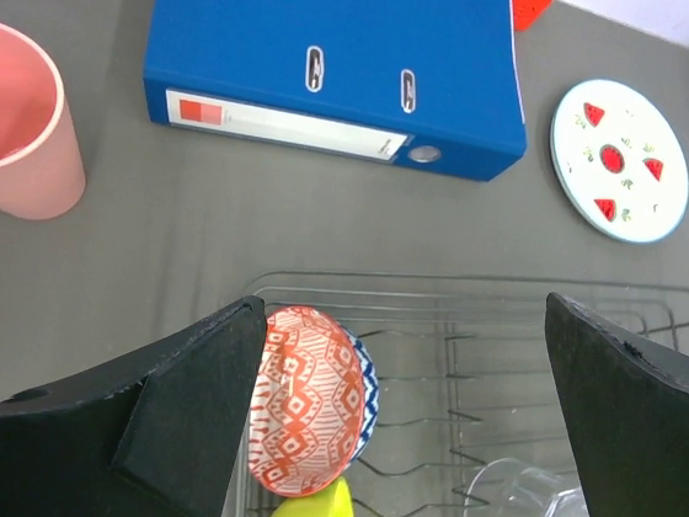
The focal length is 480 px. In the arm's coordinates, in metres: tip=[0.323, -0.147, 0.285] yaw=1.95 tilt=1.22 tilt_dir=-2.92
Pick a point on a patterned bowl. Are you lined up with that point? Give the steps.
Patterned bowl: pixel (308, 400)
Where the gripper would land, going straight down: (301, 354)
Error right in the image ≈ 0.004 m
Error up in the image ≈ -0.027 m
Image right, in the arm's axes = (cos(yaw), sin(yaw)) = (cos(1.95), sin(1.95)) = (-0.370, 0.929)
Image up, in the arm's axes = (-sin(yaw), cos(yaw)) = (-0.929, -0.370)
Move = error right × image right + error up × image up = 0.004 × (-0.370, 0.929) + (-0.027) × (-0.929, -0.370) = (0.024, 0.014) m
Goal = tip + move = (0.323, -0.147) + (0.024, 0.014) = (0.347, -0.133) m
Length of the move = √(0.024² + 0.014²) = 0.028 m
Lined up (within 0.02 m)? 0.028 ≥ 0.02, so no
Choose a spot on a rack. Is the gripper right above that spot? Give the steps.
Rack: pixel (455, 342)
Where the gripper would land, going straight down: (301, 354)
Error right in the image ≈ 0.161 m
Error up in the image ≈ 0.025 m
Image right, in the arm's axes = (cos(yaw), sin(yaw)) = (cos(1.95), sin(1.95)) = (-0.370, 0.929)
Image up, in the arm's axes = (-sin(yaw), cos(yaw)) = (-0.929, -0.370)
Move = error right × image right + error up × image up = 0.161 × (-0.370, 0.929) + 0.025 × (-0.929, -0.370) = (-0.083, 0.140) m
Goal = tip + move = (0.323, -0.147) + (-0.083, 0.140) = (0.240, -0.007) m
Length of the move = √((-0.083)² + 0.140²) = 0.163 m
Lined up (within 0.02 m)? 0.163 ≥ 0.02, so no
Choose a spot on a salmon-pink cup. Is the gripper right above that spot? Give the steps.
Salmon-pink cup: pixel (42, 172)
Where the gripper would land, going straight down: (301, 354)
Error right in the image ≈ -0.154 m
Error up in the image ≈ 0.095 m
Image right, in the arm's axes = (cos(yaw), sin(yaw)) = (cos(1.95), sin(1.95)) = (-0.370, 0.929)
Image up, in the arm's axes = (-sin(yaw), cos(yaw)) = (-0.929, -0.370)
Move = error right × image right + error up × image up = -0.154 × (-0.370, 0.929) + 0.095 × (-0.929, -0.370) = (-0.031, -0.178) m
Goal = tip + move = (0.323, -0.147) + (-0.031, -0.178) = (0.292, -0.325) m
Length of the move = √((-0.031)² + (-0.178)²) = 0.181 m
Lined up (within 0.02 m)? 0.181 ≥ 0.02, so no
